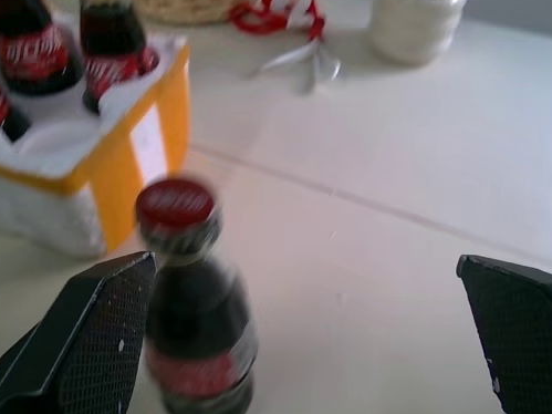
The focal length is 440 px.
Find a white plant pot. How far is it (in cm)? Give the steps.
Location: (412, 27)
Edge pixels: (373, 11), (455, 27)
Span in pixels = √((455 − 373)² + (27 − 11)²) = 84 px
Actual span ≈ 9.2 cm
Depth = focal length × actual span ÷ span in pixels = 440 × 9.2 ÷ 84 = 48.2 cm
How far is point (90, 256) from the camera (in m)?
0.321
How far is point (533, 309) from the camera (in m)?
0.075
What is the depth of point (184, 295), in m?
0.157
